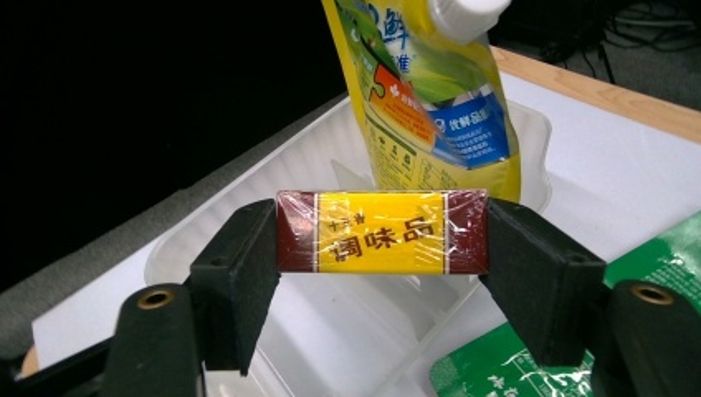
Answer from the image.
Question: What's the spatial distance between the small red-and-yellow seasoning block at column 381, row 232 and the surface at column 546, row 40? Give it in cm. Number only.
Answer: 159.5

Question: What's the distance to the small red-and-yellow seasoning block at column 381, row 232 from the camera position? Give it in cm. Number only.
Answer: 9.7

Question: Work out how far the surface at column 493, row 161 is from the camera's viewpoint. Give it in cm. Number only.
Answer: 15.5

Question: What's the camera depth reading for the surface at column 546, row 40? Give it in cm. Number only.
Answer: 136.7

Question: distance camera the surface at column 447, row 174
Give it in cm. Number only.
Answer: 18.4

Question: Compared with the surface at column 700, row 250, is the surface at column 609, row 71 closer to the camera?
Answer: No

Question: Quick check: how far is the surface at column 700, row 250 from the surface at column 447, row 174? Give it in cm. Number only.
Answer: 18.7

